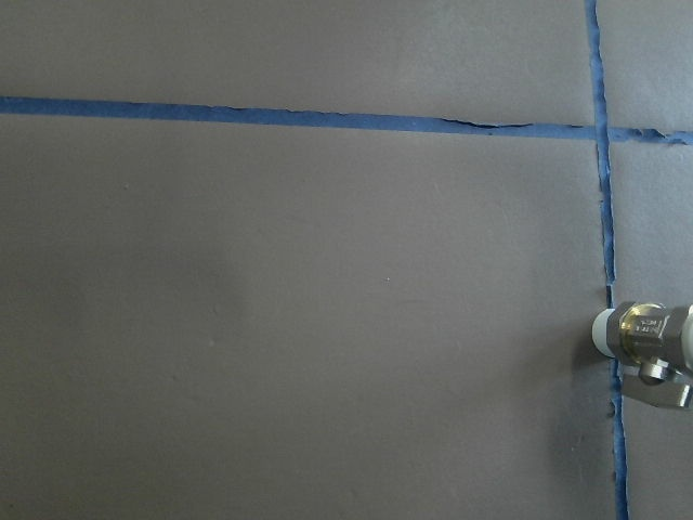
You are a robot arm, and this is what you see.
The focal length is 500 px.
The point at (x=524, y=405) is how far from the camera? 32.3 centimeters
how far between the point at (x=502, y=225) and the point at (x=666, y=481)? 20.4 centimeters
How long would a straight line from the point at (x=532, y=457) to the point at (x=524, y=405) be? 3.3 centimeters
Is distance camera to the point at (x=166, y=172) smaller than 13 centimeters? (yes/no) No
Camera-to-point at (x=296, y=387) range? 29.9 centimeters
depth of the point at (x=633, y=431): 33.4 centimeters
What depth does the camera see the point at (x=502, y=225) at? 33.1 centimeters
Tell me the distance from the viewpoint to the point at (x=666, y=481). 33.5 centimeters
